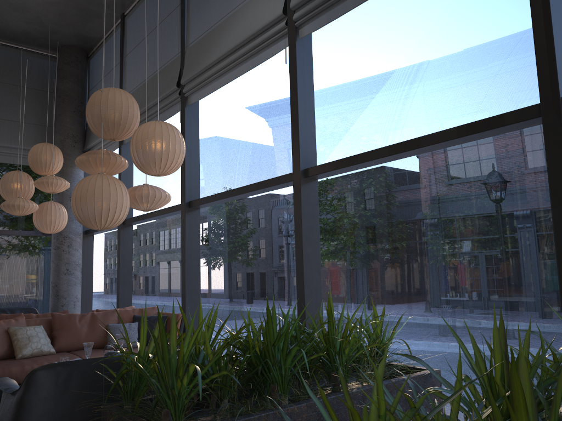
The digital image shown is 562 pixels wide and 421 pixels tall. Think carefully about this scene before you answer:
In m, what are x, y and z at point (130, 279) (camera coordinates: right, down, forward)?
(-2.26, 1.04, 7.31)

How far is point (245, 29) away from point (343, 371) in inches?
141

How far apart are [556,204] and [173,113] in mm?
4766

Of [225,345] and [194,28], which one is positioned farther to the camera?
[194,28]

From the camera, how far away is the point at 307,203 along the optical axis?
4.13 m

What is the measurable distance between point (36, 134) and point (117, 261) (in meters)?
3.19

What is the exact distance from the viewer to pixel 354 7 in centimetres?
378

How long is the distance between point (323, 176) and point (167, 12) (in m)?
3.84

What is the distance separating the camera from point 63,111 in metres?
8.59

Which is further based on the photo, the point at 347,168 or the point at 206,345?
the point at 347,168

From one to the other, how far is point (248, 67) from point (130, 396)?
11.5 feet

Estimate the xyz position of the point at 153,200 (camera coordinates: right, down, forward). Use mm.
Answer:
(-1154, -92, 4421)

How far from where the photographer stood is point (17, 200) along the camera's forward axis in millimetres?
6558

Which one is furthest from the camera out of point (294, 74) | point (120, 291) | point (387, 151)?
point (120, 291)

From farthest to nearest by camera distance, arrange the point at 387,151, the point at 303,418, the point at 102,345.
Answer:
1. the point at 102,345
2. the point at 387,151
3. the point at 303,418

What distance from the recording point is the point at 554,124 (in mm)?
2549

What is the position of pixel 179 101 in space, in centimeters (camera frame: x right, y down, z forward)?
(-126, -136, 604)

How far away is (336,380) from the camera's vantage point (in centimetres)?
263

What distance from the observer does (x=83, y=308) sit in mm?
8575

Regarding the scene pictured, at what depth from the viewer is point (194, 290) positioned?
18.6 feet

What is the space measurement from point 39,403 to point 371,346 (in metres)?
1.72

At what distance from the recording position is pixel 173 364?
2.10 meters

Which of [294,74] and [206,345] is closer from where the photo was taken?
[206,345]
